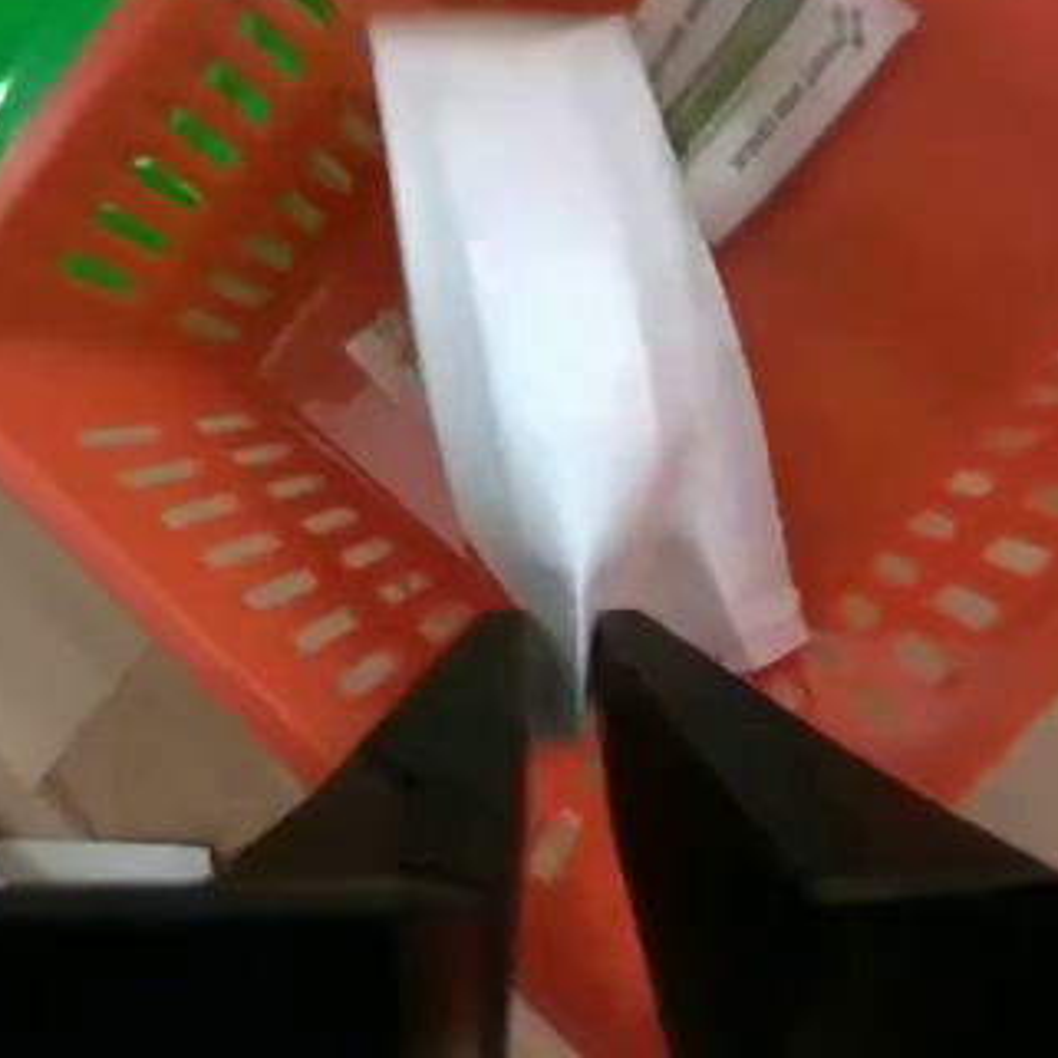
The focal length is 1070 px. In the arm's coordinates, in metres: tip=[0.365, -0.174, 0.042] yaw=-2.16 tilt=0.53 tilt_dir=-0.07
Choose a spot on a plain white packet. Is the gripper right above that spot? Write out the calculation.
Plain white packet: at (594, 410)
Spot straight below the gripper: (634, 628)
Offset right in the image: about 0.001 m
Offset up in the image: about 0.025 m
Image right, in the arm's axes = (cos(yaw), sin(yaw)) = (cos(-2.16), sin(-2.16)) = (-0.556, -0.831)
Image up, in the arm's axes = (-sin(yaw), cos(yaw)) = (0.831, -0.556)
Move = offset right * image right + offset up * image up = 0.001 * (-0.556, -0.831) + 0.025 * (0.831, -0.556) = (0.020, -0.015) m
Target = tip + move = (0.365, -0.174) + (0.020, -0.015) = (0.385, -0.189) m
Length of the move = sqrt(0.020^2 + (-0.015)^2) = 0.025 m
Lined up (within 0.02 m)? 0.025 >= 0.02, so no
